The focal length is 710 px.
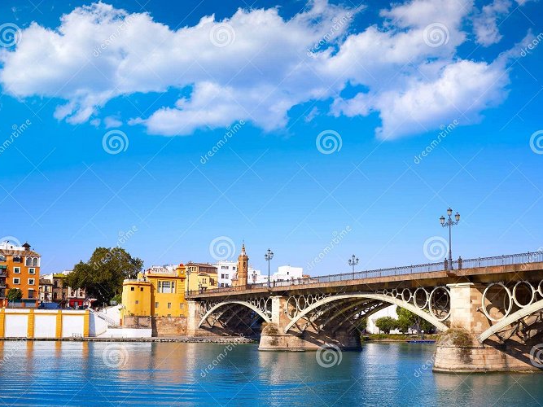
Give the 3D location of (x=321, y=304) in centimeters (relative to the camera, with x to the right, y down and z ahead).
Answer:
(411, 839, 5910)

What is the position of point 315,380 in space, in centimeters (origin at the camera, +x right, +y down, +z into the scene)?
(255, 1029, 4148)

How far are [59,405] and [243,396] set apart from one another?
29.2 feet

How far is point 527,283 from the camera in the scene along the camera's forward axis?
37821 millimetres

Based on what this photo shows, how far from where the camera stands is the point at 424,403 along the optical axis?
3189cm

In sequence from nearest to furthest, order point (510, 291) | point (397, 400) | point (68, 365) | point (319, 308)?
point (397, 400)
point (510, 291)
point (68, 365)
point (319, 308)

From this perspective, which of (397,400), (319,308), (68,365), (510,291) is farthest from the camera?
(319,308)

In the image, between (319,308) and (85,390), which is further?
(319,308)

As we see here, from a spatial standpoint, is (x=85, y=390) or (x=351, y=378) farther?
(x=351, y=378)

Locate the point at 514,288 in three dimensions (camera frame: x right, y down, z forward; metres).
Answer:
(13.06, 4.58, 38.39)

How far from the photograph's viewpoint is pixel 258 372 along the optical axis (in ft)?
151

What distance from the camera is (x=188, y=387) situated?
36714mm

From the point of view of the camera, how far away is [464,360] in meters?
40.4

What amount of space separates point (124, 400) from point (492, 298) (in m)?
21.9

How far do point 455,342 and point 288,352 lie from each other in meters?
26.4

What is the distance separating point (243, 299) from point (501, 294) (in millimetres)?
41521

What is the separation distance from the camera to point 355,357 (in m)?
60.0

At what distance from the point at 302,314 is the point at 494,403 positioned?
32.4 meters

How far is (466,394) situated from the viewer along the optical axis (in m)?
33.7

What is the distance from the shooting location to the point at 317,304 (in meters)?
59.2

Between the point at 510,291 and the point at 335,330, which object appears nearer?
the point at 510,291

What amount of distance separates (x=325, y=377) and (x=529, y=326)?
12279mm

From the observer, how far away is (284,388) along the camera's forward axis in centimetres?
3750
